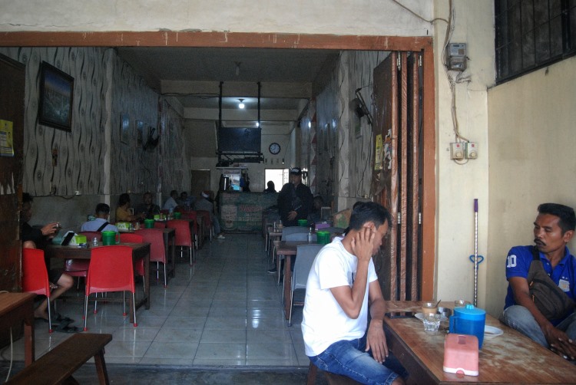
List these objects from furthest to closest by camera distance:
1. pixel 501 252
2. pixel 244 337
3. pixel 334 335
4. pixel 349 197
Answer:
pixel 349 197 > pixel 244 337 > pixel 501 252 > pixel 334 335

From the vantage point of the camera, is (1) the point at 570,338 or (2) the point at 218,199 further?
(2) the point at 218,199

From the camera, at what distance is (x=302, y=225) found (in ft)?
20.7

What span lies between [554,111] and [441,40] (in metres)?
0.98

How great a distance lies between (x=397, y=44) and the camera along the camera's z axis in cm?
347

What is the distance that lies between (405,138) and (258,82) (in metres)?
8.62

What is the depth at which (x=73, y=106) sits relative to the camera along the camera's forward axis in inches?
255

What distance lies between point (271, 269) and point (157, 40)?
14.5 feet

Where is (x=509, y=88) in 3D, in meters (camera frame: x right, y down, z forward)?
(1.53, -0.72, 3.23)

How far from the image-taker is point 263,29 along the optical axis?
11.3 ft

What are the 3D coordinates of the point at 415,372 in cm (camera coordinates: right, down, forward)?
(46, 66, 171)

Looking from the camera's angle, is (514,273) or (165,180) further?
(165,180)

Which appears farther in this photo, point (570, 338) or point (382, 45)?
point (382, 45)

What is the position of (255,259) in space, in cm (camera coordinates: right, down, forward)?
(-58, 119, 834)

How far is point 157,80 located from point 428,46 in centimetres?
905

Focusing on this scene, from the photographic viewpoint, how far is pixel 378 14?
3.47 m

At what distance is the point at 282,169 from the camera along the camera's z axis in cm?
1975

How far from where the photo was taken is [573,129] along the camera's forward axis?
2.70 m

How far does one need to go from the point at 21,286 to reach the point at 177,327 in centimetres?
137

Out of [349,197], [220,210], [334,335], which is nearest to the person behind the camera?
[334,335]

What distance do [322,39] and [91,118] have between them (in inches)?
195

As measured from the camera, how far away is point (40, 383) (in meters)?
2.07

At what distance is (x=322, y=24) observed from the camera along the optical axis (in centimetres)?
345
